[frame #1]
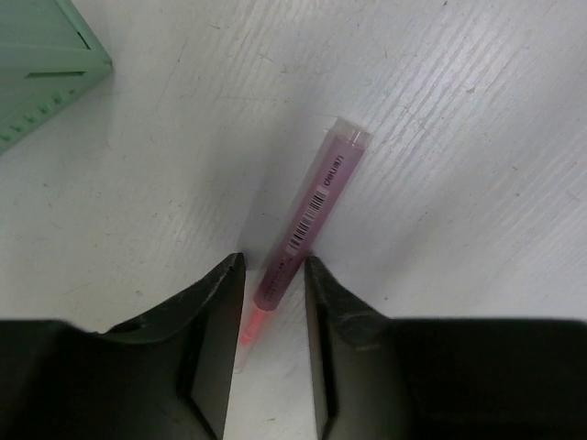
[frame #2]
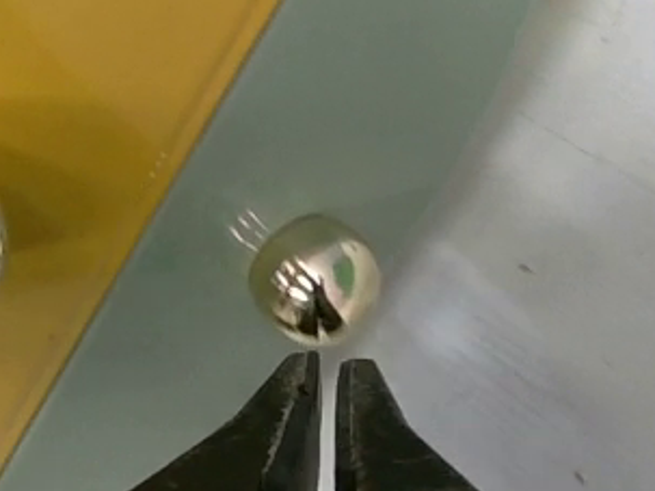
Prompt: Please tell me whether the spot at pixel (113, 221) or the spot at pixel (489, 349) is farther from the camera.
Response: The spot at pixel (489, 349).

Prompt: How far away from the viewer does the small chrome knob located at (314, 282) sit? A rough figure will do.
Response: 14 cm.

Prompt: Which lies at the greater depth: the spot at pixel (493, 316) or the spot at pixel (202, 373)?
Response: The spot at pixel (493, 316).

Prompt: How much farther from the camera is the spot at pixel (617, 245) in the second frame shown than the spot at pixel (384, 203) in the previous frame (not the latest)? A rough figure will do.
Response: 4 cm.

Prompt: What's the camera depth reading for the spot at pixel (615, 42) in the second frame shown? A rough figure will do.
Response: 18 cm.

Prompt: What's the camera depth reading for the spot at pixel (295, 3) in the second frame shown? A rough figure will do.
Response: 11 cm.

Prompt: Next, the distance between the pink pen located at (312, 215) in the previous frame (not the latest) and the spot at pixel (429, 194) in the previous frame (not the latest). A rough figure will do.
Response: 4 cm.

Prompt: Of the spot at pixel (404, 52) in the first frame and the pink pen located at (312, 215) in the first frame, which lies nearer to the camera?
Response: The spot at pixel (404, 52) in the first frame.

